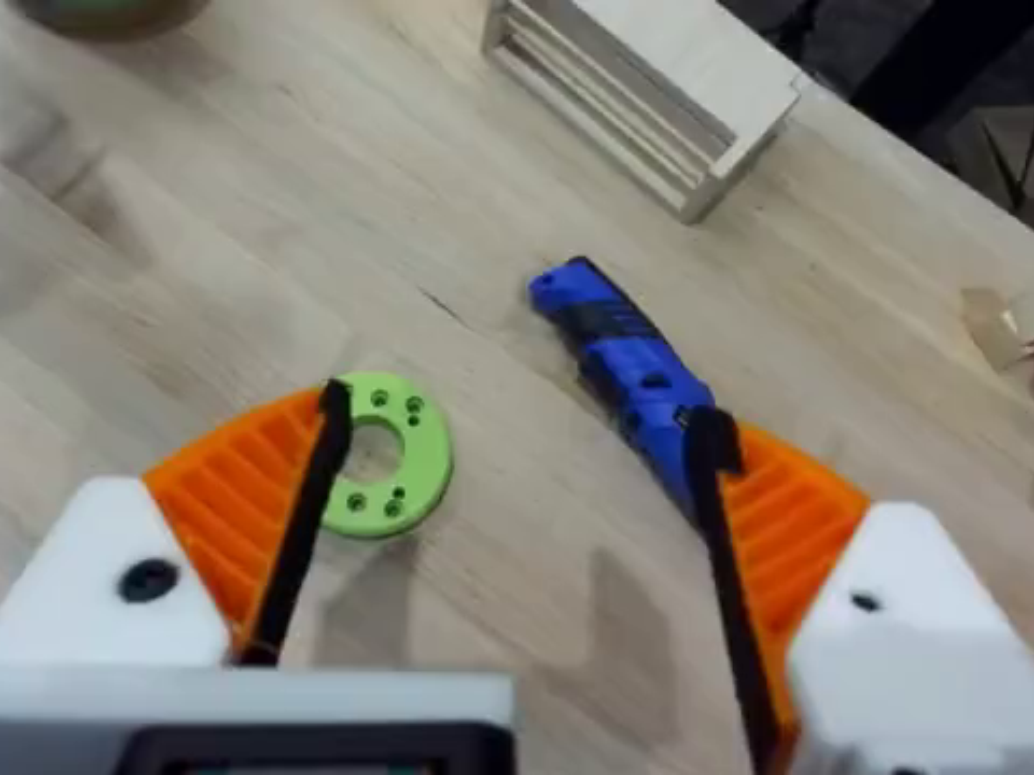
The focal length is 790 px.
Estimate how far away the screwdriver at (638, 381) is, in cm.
44.0
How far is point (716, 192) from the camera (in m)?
0.493
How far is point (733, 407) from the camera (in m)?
0.478
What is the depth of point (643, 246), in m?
0.505
